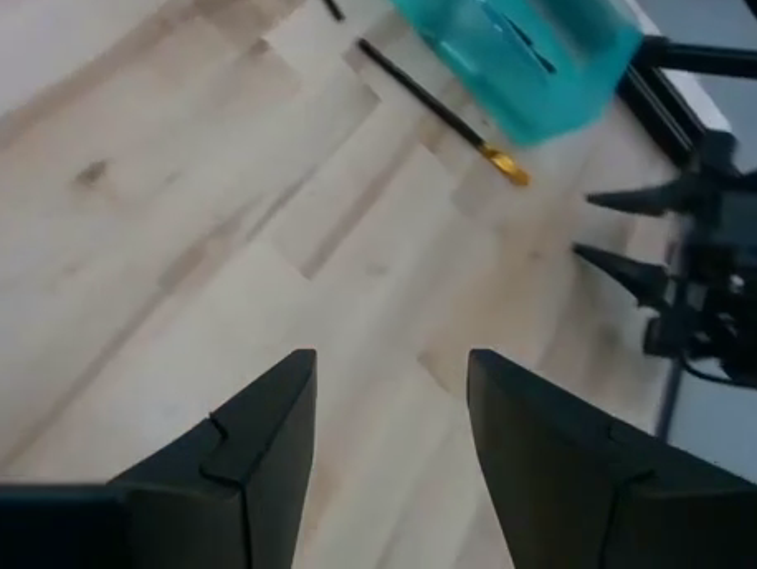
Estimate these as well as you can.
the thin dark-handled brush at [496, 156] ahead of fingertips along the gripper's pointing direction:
0.359 meters
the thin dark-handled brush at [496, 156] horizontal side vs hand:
right
